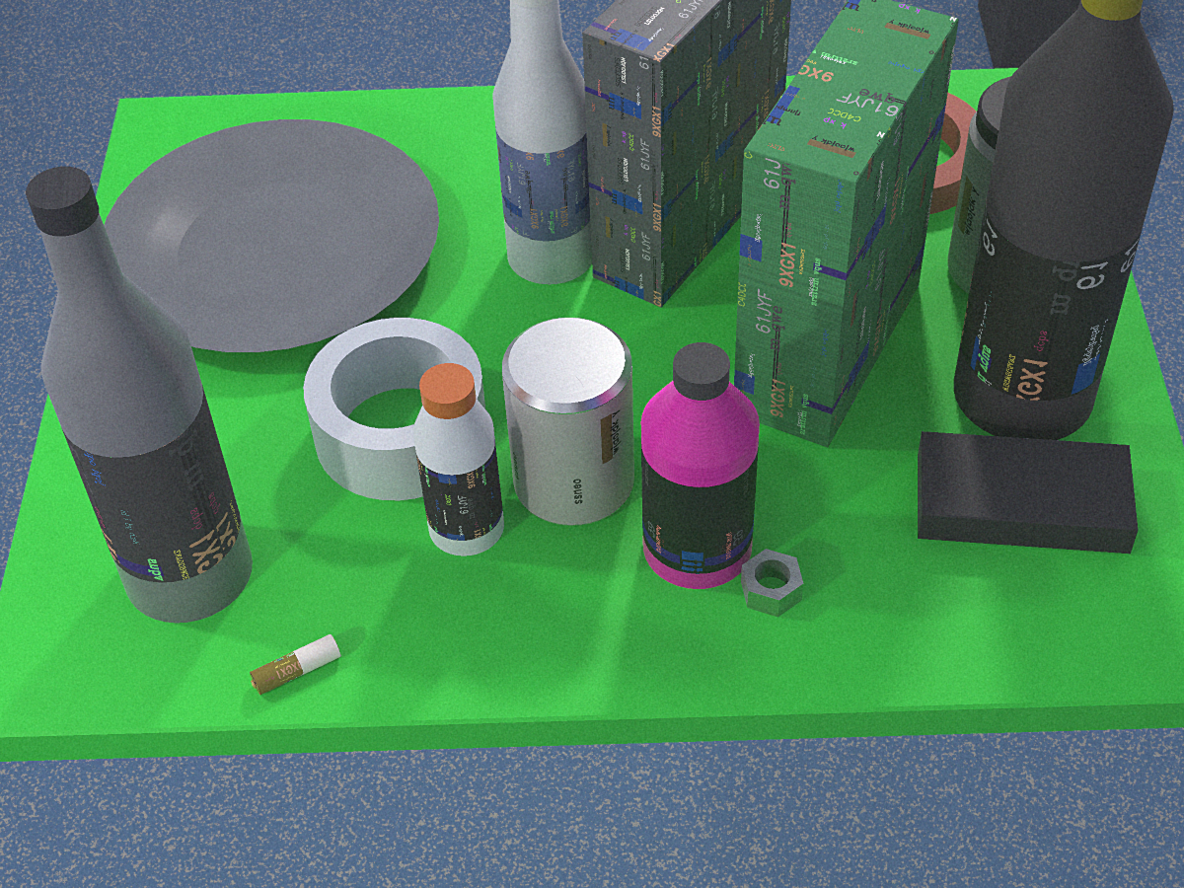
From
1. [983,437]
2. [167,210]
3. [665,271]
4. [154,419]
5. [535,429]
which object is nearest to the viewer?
[154,419]

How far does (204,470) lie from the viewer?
38.31 inches

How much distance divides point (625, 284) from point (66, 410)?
419 millimetres

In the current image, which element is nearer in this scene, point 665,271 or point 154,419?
point 154,419

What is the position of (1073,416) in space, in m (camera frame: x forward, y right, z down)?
(1.104, 0.295, -0.017)

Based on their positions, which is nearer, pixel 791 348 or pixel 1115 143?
pixel 1115 143

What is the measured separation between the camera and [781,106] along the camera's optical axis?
99.3cm

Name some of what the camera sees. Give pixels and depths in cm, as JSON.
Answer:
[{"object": "bottle", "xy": [135, 418], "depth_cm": 91.3}, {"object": "battery", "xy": [294, 664], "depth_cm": 100.9}]

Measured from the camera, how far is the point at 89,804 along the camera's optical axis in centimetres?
193.2

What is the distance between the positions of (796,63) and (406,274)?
163.6 centimetres

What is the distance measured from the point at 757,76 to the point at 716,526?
0.333 metres

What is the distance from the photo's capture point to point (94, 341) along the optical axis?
88.7 cm

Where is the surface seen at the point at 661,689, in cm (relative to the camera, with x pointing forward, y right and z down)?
(100.7, 3.9, 13.7)

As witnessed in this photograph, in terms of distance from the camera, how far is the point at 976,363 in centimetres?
109.2

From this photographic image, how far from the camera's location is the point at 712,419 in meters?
0.958

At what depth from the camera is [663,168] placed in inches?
43.64

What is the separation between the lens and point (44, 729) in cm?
100.2

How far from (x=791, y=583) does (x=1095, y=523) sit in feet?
0.592
